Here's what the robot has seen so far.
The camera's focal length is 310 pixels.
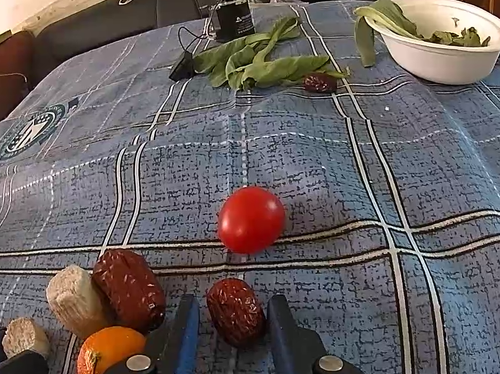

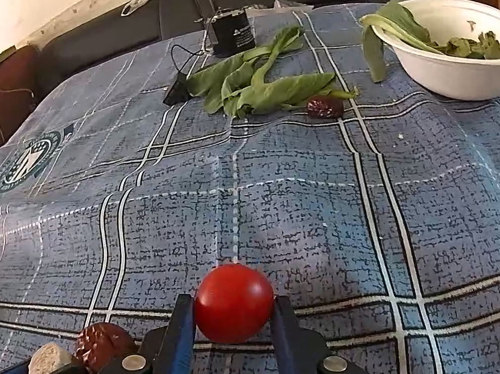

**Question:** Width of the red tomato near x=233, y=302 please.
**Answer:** 0.030 meters

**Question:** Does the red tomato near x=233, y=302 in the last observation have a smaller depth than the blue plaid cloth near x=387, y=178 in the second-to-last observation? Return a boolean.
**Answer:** True

